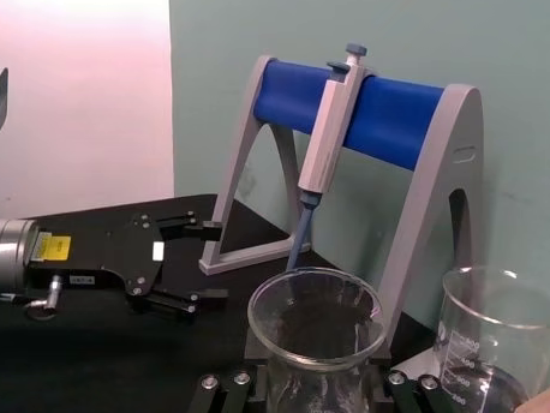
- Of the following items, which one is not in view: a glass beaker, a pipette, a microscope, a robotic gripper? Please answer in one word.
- Microscope
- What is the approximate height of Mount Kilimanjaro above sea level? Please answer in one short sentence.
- Mount Kilimanjaro rises approximately 5,895 metres above sea level.
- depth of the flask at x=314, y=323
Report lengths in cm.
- 17.8 cm
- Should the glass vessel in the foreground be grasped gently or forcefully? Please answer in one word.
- Gently
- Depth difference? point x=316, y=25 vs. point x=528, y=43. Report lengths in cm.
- 23.3 cm
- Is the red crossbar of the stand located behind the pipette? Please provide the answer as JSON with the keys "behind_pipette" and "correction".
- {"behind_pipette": true, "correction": "The crossbar of the stand is blue, not red."}
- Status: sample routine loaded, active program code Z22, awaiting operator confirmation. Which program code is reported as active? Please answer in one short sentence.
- The active program code is Z22.
